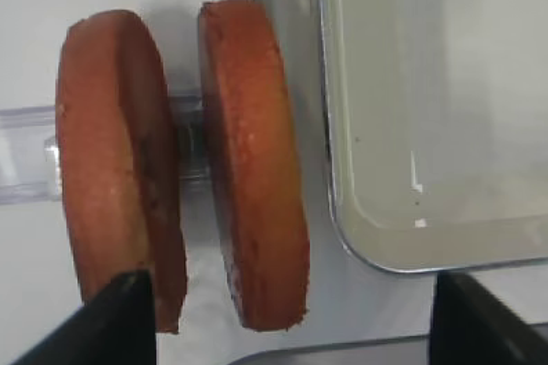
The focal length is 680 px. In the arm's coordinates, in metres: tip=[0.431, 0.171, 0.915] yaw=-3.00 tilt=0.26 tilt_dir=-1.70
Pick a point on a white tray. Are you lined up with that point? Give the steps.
White tray: at (469, 244)
Where the gripper would land: (281, 244)
Offset right in the picture ≈ 0.077 m
Offset up in the picture ≈ -0.028 m
Picture right, in the arm's axes = (cos(yaw), sin(yaw)) = (cos(-3.00), sin(-3.00)) = (-0.990, -0.141)
Picture up, in the arm's axes = (-sin(yaw), cos(yaw)) = (0.141, -0.990)
Move = offset right × picture right + offset up × picture up = 0.077 × (-0.990, -0.141) + (-0.028) × (0.141, -0.990) = (-0.080, 0.017) m
Target = tip + move = (0.431, 0.171) + (-0.080, 0.017) = (0.351, 0.188) m
Distance to move = √((-0.080)² + 0.017²) = 0.082 m
Lined up (within 0.02 m)? 0.082 ≥ 0.02, so no
